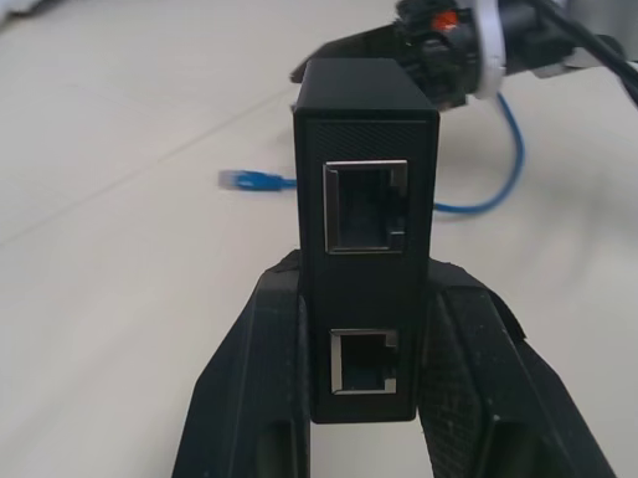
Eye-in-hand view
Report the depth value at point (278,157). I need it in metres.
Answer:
0.333
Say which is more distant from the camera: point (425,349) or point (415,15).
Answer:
point (415,15)
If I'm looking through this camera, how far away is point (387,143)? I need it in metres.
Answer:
0.071
